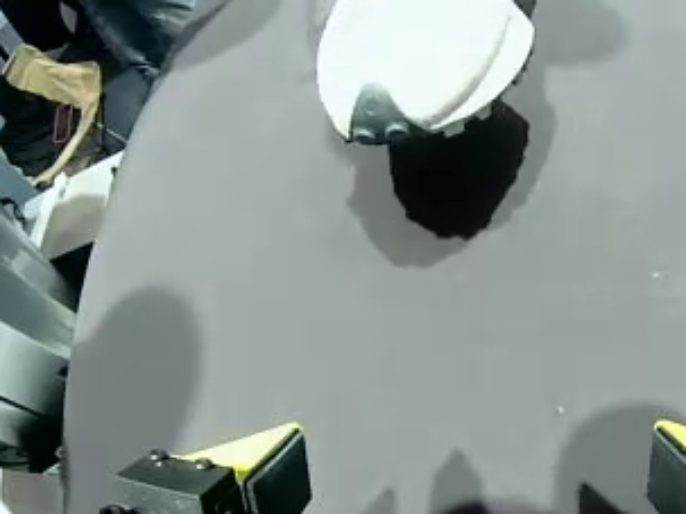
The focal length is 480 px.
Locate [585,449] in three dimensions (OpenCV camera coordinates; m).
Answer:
(0.105, 0.089, 0.185)

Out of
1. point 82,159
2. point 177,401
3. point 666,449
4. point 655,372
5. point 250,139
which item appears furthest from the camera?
point 82,159

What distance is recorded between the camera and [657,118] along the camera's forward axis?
255 millimetres

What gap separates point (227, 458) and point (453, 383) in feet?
0.512

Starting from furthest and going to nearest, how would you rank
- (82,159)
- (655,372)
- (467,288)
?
1. (82,159)
2. (467,288)
3. (655,372)

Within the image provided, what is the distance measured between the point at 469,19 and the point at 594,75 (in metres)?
0.161

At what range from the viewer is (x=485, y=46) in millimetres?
191

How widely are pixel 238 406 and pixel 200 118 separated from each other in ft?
0.919

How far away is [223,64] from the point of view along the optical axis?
47.5 cm

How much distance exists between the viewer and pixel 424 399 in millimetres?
228

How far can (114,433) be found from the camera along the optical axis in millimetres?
293

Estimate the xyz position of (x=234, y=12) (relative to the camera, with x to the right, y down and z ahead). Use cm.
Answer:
(-15.5, -30.1, 54.4)

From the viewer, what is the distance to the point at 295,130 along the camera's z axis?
0.367 meters

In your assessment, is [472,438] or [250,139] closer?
[472,438]

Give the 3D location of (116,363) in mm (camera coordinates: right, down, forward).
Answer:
(-172, 75, 322)

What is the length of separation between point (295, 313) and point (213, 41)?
0.390 metres

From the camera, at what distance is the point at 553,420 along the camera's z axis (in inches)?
7.78

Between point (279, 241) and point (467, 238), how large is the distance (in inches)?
4.85

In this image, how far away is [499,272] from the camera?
24.6cm

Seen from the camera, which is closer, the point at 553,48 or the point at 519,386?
the point at 519,386

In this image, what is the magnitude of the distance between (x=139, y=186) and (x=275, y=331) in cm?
22.9

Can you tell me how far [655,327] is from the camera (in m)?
0.197

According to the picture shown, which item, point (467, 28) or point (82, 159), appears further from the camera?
point (82, 159)
